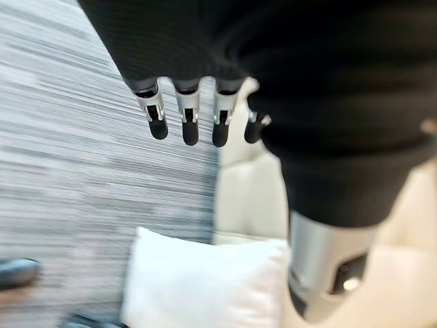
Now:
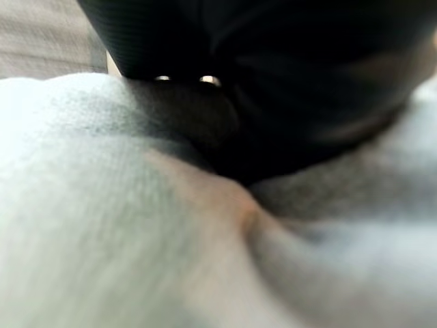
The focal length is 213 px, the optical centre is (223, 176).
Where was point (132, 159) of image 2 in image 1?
out of view
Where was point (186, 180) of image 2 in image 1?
out of view
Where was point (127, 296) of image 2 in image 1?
out of view
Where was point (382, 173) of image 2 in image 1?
out of view
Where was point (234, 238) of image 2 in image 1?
out of view
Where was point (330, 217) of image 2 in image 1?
out of view
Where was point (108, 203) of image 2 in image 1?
out of view
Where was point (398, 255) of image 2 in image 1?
out of view
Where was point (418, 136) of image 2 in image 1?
out of view
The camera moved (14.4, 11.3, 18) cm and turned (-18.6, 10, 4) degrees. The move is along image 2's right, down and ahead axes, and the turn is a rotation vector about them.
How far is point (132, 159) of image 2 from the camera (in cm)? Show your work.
Match in image 1: out of view, so can't triangulate
Estimated depth ≈ 6.5 cm
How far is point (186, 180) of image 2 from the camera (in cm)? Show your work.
Match in image 1: out of view, so can't triangulate
Estimated depth ≈ 6.6 cm
